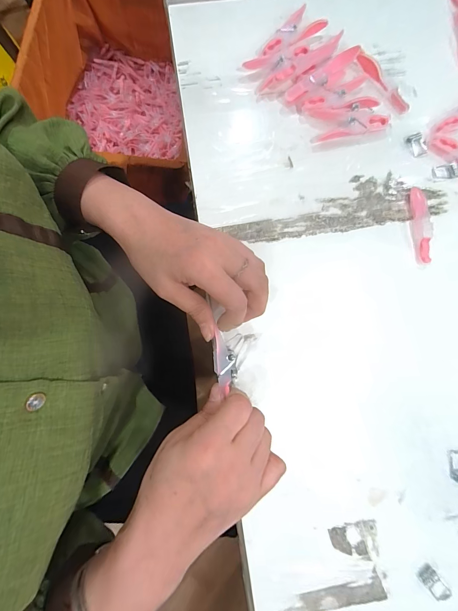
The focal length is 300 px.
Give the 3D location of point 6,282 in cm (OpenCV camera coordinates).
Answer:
(-13.6, -1.5, 16.3)

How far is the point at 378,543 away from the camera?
295 millimetres

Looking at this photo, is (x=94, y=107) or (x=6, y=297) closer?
(x=6, y=297)

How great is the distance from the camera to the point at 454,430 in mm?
312

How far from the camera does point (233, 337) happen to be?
0.284 meters

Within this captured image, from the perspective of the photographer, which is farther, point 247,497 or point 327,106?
point 327,106

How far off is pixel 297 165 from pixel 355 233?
0.089 meters

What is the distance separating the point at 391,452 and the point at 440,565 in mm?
85

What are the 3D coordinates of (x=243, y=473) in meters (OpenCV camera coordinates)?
(0.006, 0.110, 0.228)

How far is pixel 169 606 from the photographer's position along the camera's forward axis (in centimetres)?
98.8

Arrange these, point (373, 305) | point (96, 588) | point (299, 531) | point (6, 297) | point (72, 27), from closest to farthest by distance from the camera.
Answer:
point (6, 297), point (96, 588), point (299, 531), point (373, 305), point (72, 27)

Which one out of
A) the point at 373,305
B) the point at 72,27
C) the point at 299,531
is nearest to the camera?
the point at 299,531

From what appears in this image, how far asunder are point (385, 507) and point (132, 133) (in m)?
1.004

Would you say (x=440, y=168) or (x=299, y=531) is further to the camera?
(x=440, y=168)

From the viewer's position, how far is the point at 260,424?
0.251 metres

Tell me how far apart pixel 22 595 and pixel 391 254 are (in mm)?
366

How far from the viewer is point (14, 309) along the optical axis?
0.165 metres

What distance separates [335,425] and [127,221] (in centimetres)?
25.4

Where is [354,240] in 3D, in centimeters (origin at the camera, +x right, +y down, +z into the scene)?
(11.8, -7.0, 30.7)

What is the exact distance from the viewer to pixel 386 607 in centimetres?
29.3

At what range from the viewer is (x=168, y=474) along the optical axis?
0.221m

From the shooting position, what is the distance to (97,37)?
0.840 m

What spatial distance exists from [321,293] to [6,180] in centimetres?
28.5
